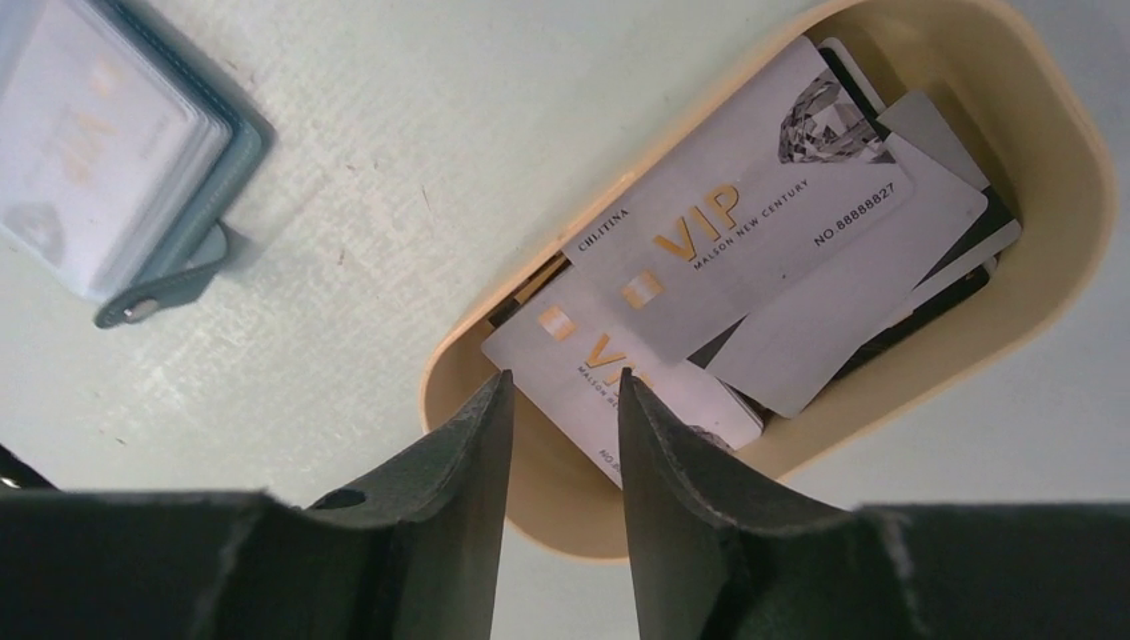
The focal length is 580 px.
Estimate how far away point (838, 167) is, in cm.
15.5
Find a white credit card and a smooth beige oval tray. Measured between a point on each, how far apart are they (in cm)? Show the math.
White credit card: at (770, 190), depth ≈ 15.9 cm
Smooth beige oval tray: at (952, 47), depth ≈ 13.2 cm
Gap across the image ≈ 4.3 cm
Depth gap = 15.9 − 13.2 = 2.7 cm
Distance = √(gap across the image² + depth gap²) = √(4.3² + 2.7²) = 5.1 cm
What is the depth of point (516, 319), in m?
0.184
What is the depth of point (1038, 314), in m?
0.146
